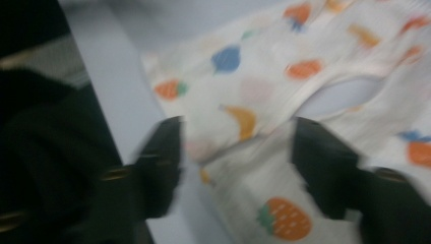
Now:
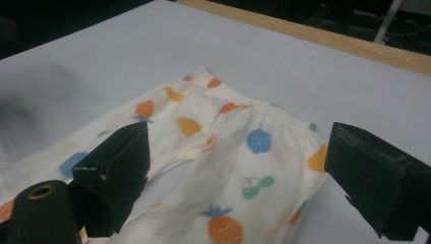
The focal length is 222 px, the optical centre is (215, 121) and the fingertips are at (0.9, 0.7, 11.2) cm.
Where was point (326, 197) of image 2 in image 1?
out of view
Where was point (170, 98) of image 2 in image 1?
[327, 5]
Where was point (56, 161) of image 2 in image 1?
[204, 54]
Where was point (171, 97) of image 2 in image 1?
[328, 4]
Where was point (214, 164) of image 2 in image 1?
[414, 80]
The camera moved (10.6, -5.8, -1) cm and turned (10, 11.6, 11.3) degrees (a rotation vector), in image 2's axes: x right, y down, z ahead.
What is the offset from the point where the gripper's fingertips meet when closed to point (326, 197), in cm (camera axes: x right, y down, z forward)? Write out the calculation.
In image 1: out of view, so can't triangulate
Estimated depth ~ 19.2 cm
Right of the camera ~ 9.8 cm
Down from the camera ~ 6.6 cm
From the fingertips = (right, down, depth) - fingertips = (9.8, 6.6, 19.2) - (0.9, 0.7, 11.2) = (8.9, 5.9, 8.0) cm
Would the fingertips close on that exact spot? no
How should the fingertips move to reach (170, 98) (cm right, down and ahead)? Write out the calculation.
In image 1: (327, 5)
Lens distortion: small
Without the rotation = (327, 5) rotated by (-10, -11.6, -11.3) degrees = (252, 44)
Shift in x = 252 - 170 = 82 px
Pixels from centre = 252 - 215 = 37 px
Depth = (focal length * move right - pixels from centre * move ahead) / shift = (222 * 10.6 - 37 * (-1)) / 82 = (2353.2 - (-37)) / 82 = 2390.2 / 82 = 29.1 cm
Right of the camera = (x - centre x) * depth / focal length = (170 - 215) * 29.1 / 222 = -5.9 cm
Down from the camera = (y - centre y) * depth / focal length = (98 - 121) * 29.1 / 222 = -3.0 cm
From the fingertips = (right, down, depth) - fingertips = (-5.9, -3.0, 29.1) - (0.9, 0.7, 11.2) = (-6.8, -3.7, 17.9) cm
Would the fingertips close on that exact spot? no
